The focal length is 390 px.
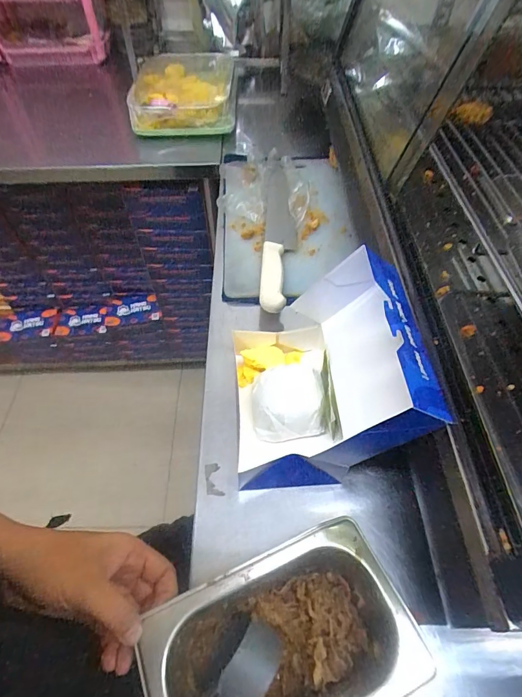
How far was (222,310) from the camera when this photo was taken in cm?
56.7

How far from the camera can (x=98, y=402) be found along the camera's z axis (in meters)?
1.52

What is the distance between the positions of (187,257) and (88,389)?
0.80 metres

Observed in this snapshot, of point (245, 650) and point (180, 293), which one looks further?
point (180, 293)

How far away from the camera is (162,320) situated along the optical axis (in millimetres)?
1214

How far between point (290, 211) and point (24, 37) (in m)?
0.99

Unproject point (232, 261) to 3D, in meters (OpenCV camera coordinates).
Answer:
(-0.044, -0.137, 0.617)

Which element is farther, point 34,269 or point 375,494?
point 34,269

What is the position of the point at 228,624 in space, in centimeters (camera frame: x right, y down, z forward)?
(-2.7, 23.1, 32.8)

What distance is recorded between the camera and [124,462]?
1463 mm

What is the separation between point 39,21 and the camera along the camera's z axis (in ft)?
3.20

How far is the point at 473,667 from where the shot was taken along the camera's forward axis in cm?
34.5

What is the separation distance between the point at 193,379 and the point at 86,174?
2.606 ft

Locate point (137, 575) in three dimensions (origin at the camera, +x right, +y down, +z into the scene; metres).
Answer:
(-0.092, 0.170, 0.293)

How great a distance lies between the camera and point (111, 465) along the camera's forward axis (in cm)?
146.5

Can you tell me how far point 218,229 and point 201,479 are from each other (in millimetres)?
427

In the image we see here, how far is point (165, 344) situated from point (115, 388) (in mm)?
350

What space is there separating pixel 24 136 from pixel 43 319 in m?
0.67

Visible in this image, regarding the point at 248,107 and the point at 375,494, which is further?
the point at 248,107

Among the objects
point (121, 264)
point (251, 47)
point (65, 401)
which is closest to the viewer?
point (251, 47)

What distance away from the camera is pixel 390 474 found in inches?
16.20

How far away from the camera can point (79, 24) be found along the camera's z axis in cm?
139.8

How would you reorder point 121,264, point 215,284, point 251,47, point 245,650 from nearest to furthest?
point 245,650
point 215,284
point 251,47
point 121,264
